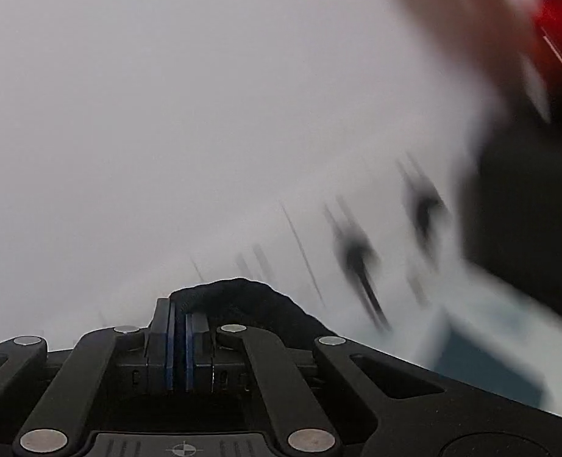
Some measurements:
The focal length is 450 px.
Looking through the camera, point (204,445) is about 6.3 centimeters away.
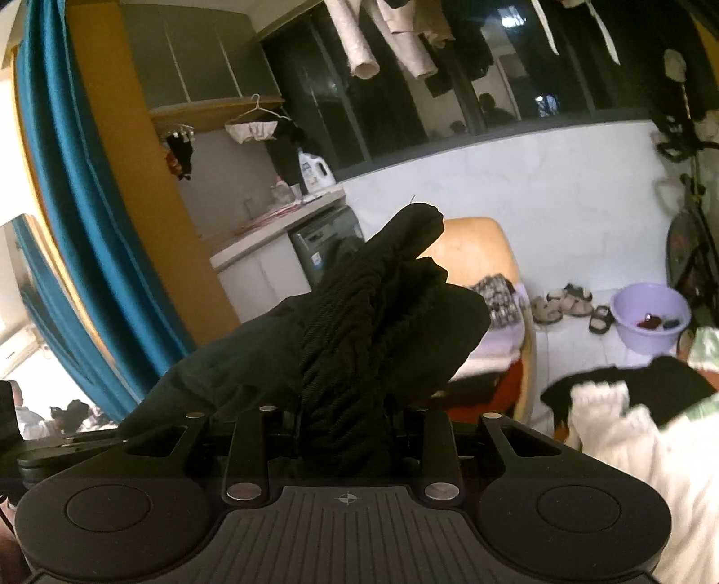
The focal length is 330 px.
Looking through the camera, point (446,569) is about 3.8 centimeters away.
